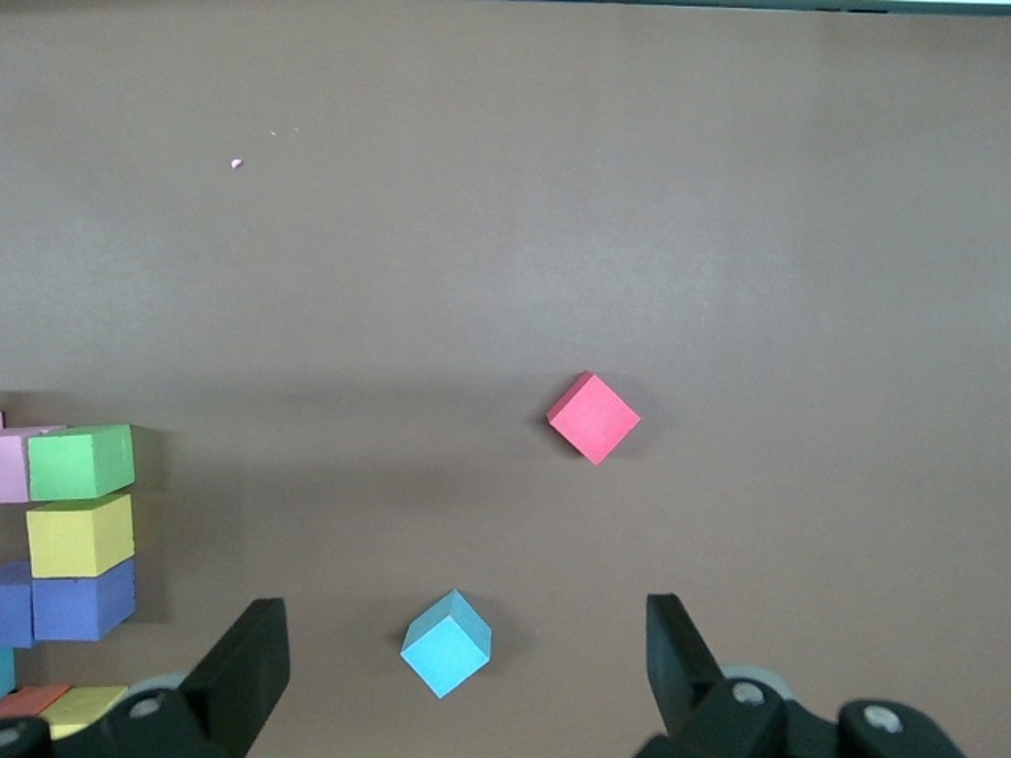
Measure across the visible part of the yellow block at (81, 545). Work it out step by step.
Physical span ≈ 6.9 cm
Edges: (77, 501), (85, 577)
Span in pixels = √((85 − 77)² + (577 − 501)²) = 76 px
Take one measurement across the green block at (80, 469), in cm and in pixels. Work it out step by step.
Physical span ≈ 6.2 cm
Edges: (78, 429), (83, 498)
Span in pixels = √((83 − 78)² + (498 − 429)²) = 69 px
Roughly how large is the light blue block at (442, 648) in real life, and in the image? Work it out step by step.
Physical span ≈ 7.9 cm
Edges: (415, 672), (480, 616)
Span in pixels = √((480 − 415)² + (672 − 616)²) = 86 px
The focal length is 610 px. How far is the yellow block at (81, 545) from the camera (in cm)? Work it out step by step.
Depth = focal length × physical span / span in pixels = 610 × 6.9 / 76 = 55.4 cm
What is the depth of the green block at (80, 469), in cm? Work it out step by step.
Depth = focal length × physical span / span in pixels = 610 × 6.2 / 69 = 54.8 cm
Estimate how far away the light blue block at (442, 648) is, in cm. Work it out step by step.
Depth = focal length × physical span / span in pixels = 610 × 7.9 / 86 = 56.0 cm
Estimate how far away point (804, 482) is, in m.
0.614
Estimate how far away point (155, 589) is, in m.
0.620
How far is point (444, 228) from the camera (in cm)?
59.4
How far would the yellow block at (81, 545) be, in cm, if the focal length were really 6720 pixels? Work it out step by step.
Depth = focal length × physical span / span in pixels = 6720 × 6.9 / 76 = 610.1 cm
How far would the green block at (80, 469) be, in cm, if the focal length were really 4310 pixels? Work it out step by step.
Depth = focal length × physical span / span in pixels = 4310 × 6.2 / 69 = 387.3 cm
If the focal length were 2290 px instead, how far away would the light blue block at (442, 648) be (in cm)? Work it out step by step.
Depth = focal length × physical span / span in pixels = 2290 × 7.9 / 86 = 210.4 cm
